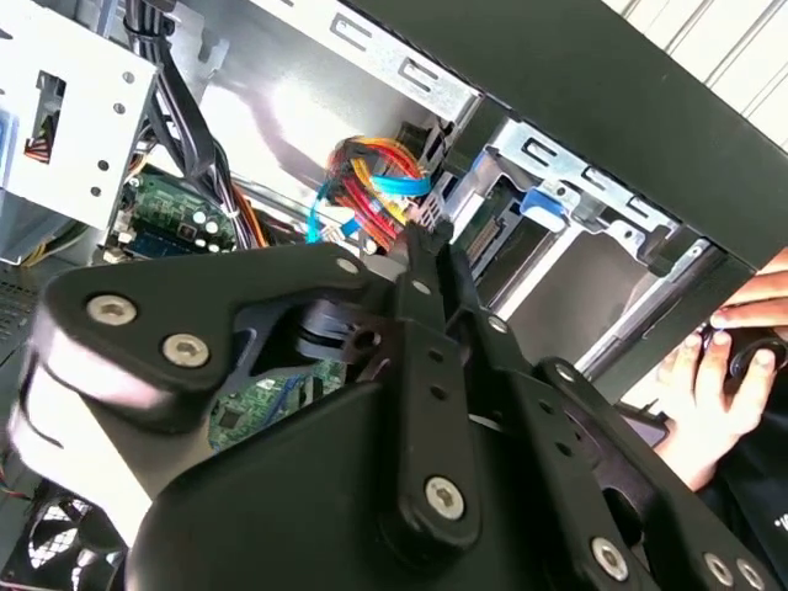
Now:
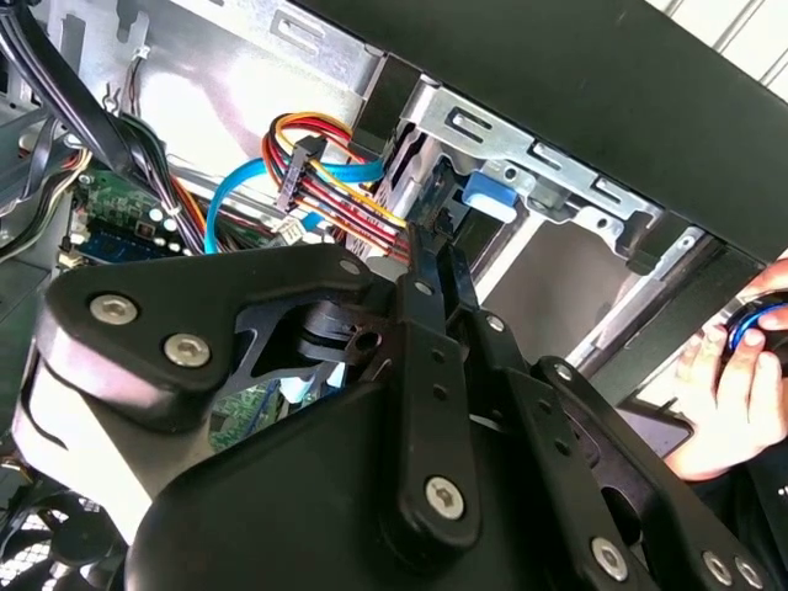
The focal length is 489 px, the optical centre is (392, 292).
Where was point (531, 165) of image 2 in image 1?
[582, 185]
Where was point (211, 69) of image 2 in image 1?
[260, 88]
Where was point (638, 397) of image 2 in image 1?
[622, 399]
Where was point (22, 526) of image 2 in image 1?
[44, 517]
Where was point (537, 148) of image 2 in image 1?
[589, 172]
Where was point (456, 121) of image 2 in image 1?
[529, 148]
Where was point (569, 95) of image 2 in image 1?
[620, 133]
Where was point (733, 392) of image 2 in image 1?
[708, 389]
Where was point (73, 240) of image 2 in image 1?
[121, 239]
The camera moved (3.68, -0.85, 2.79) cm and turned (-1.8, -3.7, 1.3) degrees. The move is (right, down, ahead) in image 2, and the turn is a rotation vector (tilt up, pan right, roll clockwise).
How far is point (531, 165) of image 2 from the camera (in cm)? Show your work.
In image 1: (582, 185)
Lens distortion: small
Without the rotation = (582, 185) rotated by (1.8, 3.7, -1.3) degrees = (618, 161)
Shift in x = 618 - 531 = 87 px
Pixels from centre = 618 - 392 = 226 px
Depth = (focal length · move right - pixels from centre · move ahead) / shift = (489 · 3.68 - 226 · 2.79) / 87 = (1799.52 - 630.54) / 87 = 1168.98 / 87 = 13.4 cm
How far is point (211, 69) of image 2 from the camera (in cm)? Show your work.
In image 1: (260, 88)
Lens distortion: small
Without the rotation = (260, 88) rotated by (1.8, 3.7, -1.3) degrees = (287, 76)
Shift in x = 287 - 211 = 76 px
Pixels from centre = 287 - 392 = -105 px
Depth = (focal length · move right - pixels from centre · move ahead) / shift = (489 · 3.68 - (-105) · 2.79) / 76 = (1799.52 - (-292.95)) / 76 = 2092.47 / 76 = 27.5 cm
